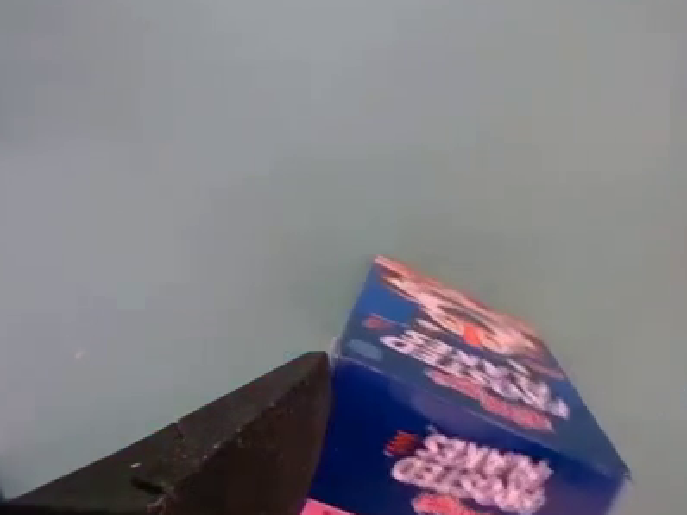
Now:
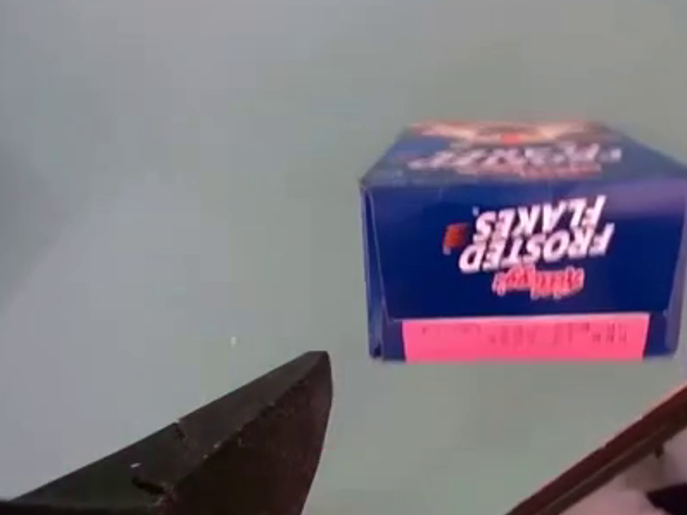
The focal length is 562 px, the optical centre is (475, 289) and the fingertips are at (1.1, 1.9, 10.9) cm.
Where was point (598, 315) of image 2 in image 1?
out of view
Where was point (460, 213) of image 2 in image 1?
[416, 423]
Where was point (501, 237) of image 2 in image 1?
[442, 461]
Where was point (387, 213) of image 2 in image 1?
[353, 395]
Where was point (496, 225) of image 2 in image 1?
[443, 449]
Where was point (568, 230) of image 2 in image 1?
[504, 480]
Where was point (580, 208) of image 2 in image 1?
[523, 464]
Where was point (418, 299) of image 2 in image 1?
[340, 486]
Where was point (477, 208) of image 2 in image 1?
[434, 426]
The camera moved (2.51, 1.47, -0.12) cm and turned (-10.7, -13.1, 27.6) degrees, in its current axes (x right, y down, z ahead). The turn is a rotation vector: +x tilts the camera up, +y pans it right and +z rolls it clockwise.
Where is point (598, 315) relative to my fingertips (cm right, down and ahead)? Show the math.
Match in image 1: out of view, so can't triangulate
Estimated depth ≈ 11.3 cm
Right of the camera = (x − centre x) × depth / focal length = (598 − 475) × 11.3 / 562 = 2.5 cm
Down from the camera = (y − centre y) × depth / focal length = (315 − 289) × 11.3 / 562 = 0.5 cm
From the fingertips = (right, down, depth) − fingertips = (2.5, 0.5, 11.3) − (1.1, 1.9, 10.9) = (1.4, -1.4, 0.4) cm
Would the fingertips close on that exact spot? maybe
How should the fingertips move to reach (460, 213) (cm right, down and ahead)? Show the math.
Match in image 1: (416, 423)
Lens distortion: small
With the camera's turn undone = (416, 423) rotated by (10.7, 13.1, -27.6) degrees = (584, 302)
Parallax in x = 584 − 460 = 124 px
Pixels from centre = 584 − 475 = 109 px
Depth = (focal length × move right − pixels from centre × move ahead) / parallax = (562 × 2.51 − 109 × (-0.12)) / 124 = (1410.62 − (-13.08)) / 124 = 1423.7 / 124 = 11.5 cm
Right of the camera = (x − centre x) × depth / focal length = (460 − 475) × 11.5 / 562 = -0.3 cm
Down from the camera = (y − centre y) × depth / focal length = (213 − 289) × 11.5 / 562 = -1.6 cm
From the fingertips = (right, down, depth) − fingertips = (-0.3, -1.6, 11.5) − (1.1, 1.9, 10.9) = (-1.4, -3.5, 0.6) cm
Would the fingertips close on that exact spot? no
